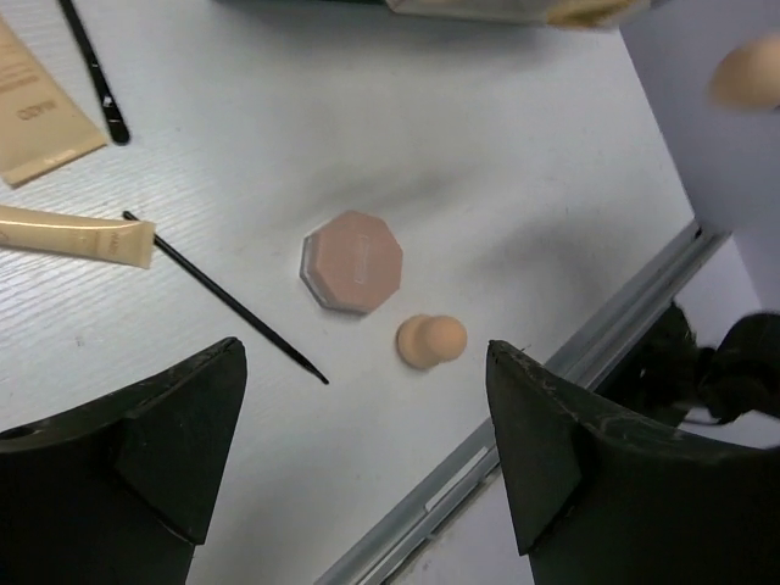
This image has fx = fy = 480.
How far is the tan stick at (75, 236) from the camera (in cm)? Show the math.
Physical size ≈ 2.1 cm
Edge pixels: (73, 254), (78, 215)
Size in the image = √((78 - 73)² + (254 - 215)²) = 39 px
Depth = focal length · physical size / size in the image = 480 · 2.1 / 39 = 25.8 cm
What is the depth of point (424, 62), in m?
0.40
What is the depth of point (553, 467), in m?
0.09
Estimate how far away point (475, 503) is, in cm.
37.4
